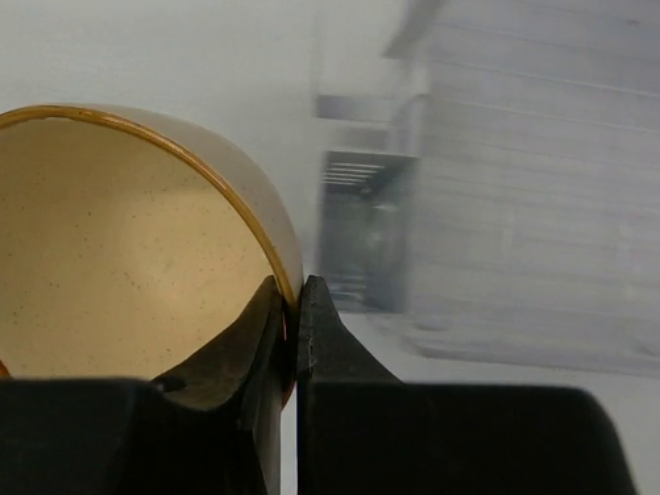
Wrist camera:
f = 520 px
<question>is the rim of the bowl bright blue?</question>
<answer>No, it's brown.</answer>
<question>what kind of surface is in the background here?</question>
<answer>A plain, pale whitish surface</answer>
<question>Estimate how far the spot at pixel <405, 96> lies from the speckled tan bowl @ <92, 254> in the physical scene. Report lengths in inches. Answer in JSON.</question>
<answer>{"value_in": 10.9}</answer>
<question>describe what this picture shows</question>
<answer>Dark gripper fingers are at the edge of a speckled tan bowl with a brown rim, with a blurry clear or whitish rack-like object on a pale surface behind.</answer>
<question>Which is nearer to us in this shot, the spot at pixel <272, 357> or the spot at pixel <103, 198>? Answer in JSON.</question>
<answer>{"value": "spot at pixel <272, 357>"}</answer>
